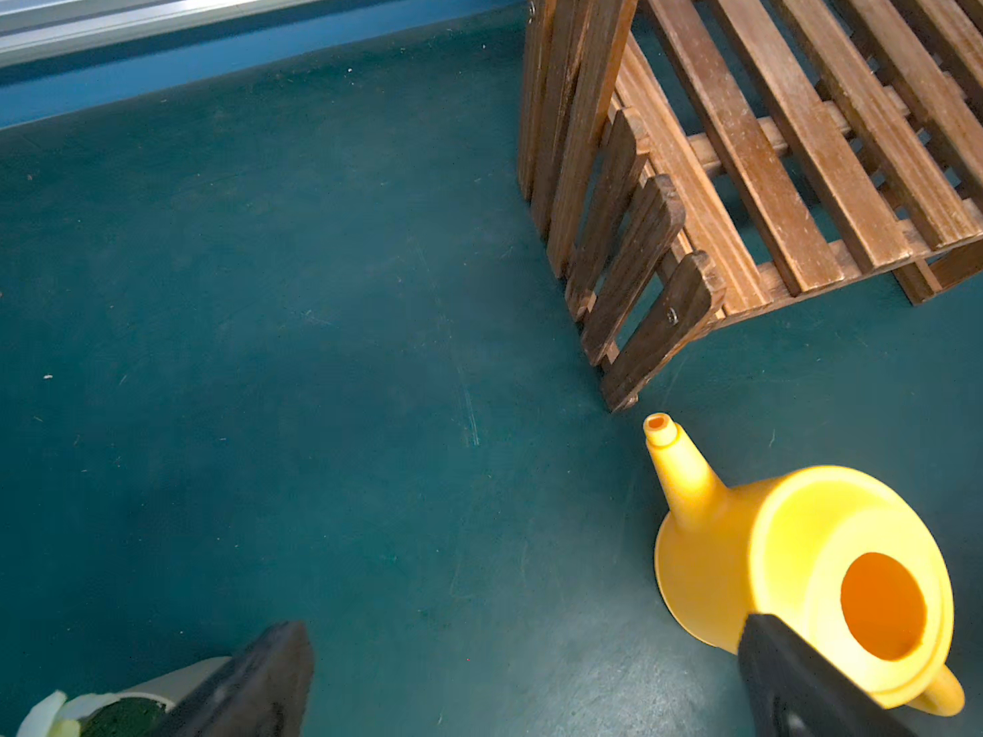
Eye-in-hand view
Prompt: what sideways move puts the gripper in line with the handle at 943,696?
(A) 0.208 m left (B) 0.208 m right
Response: B

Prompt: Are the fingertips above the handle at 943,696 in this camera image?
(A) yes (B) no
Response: A

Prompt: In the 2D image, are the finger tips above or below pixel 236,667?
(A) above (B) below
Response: A

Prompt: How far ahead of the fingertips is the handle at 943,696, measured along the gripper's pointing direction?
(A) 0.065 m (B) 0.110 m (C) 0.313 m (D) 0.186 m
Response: A

